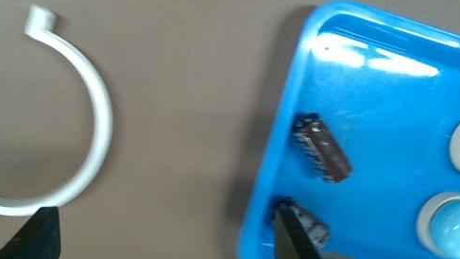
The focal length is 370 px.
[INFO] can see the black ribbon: no
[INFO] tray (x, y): (376, 96)
